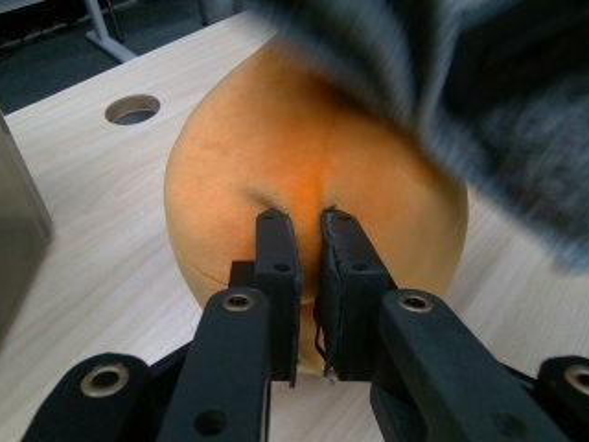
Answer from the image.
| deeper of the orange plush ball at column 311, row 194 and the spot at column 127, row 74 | the spot at column 127, row 74 |
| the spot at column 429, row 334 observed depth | 0.065m |
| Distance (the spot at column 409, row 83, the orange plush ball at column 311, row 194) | 0.037m |
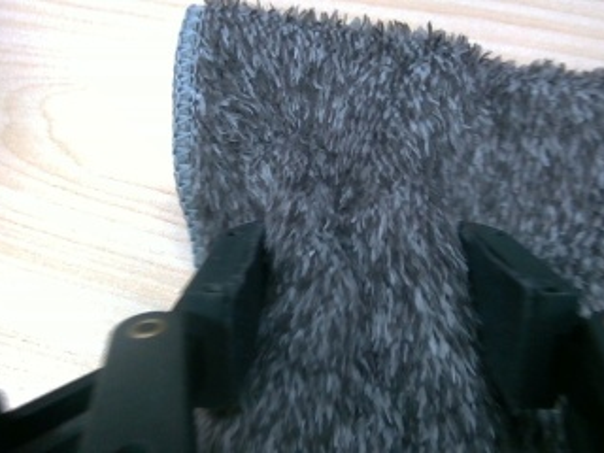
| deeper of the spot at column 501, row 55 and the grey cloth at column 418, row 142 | the spot at column 501, row 55 |
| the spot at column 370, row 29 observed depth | 0.121m |
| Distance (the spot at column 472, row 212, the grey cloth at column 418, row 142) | 0.022m |
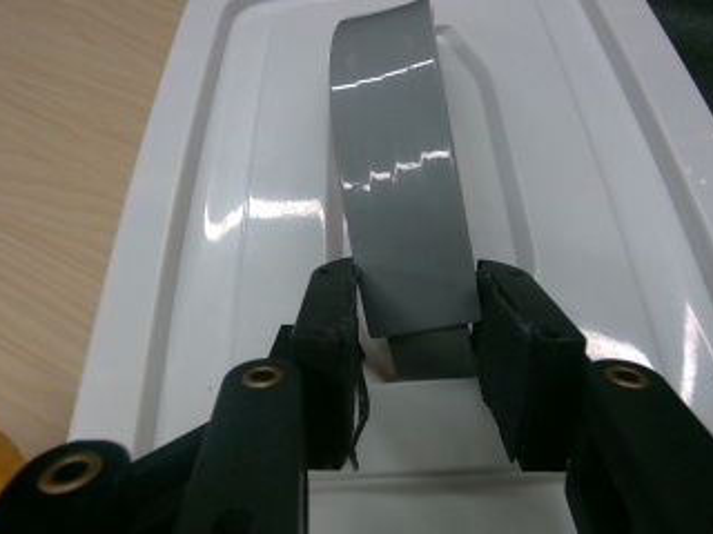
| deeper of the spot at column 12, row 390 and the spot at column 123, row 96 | the spot at column 123, row 96 |
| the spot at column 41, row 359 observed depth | 0.264m |
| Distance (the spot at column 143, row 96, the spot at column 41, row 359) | 0.206m |
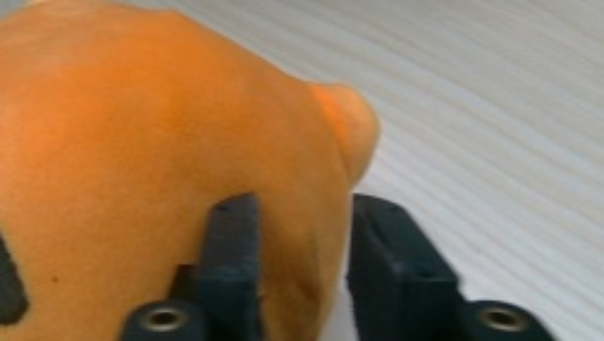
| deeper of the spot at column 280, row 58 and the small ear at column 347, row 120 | the spot at column 280, row 58 |
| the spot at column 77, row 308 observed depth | 0.078m |
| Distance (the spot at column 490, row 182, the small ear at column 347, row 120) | 0.103m |
